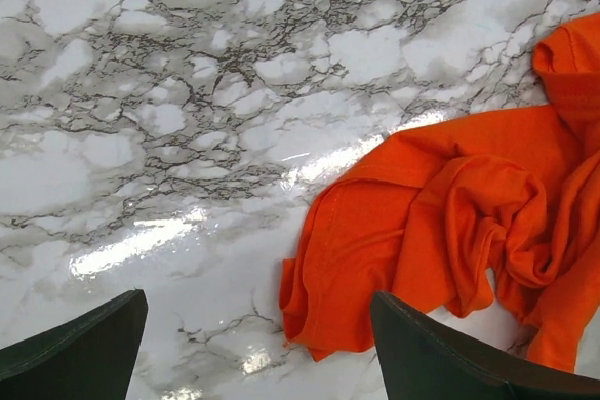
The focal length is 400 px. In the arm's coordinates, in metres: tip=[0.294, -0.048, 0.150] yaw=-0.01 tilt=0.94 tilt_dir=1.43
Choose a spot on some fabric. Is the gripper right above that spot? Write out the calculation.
Fabric: at (460, 198)
Going straight down, the gripper lands at: (232, 287)
Offset right in the image ≈ 0.160 m
Offset up in the image ≈ 0.063 m
Image right, in the arm's axes = (cos(yaw), sin(yaw)) = (cos(-0.01), sin(-0.01)) = (1.000, -0.010)
Image up, in the arm's axes = (-sin(yaw), cos(yaw)) = (0.010, 1.000)
Move = offset right × image right + offset up × image up = 0.160 × (1.000, -0.010) + 0.063 × (0.010, 1.000) = (0.161, 0.061) m
New position = tip + move = (0.294, -0.048) + (0.161, 0.061) = (0.455, 0.013) m
Distance to move = √(0.161² + 0.061²) = 0.172 m
Lined up (within 0.02 m)? 0.172 ≥ 0.02, so no
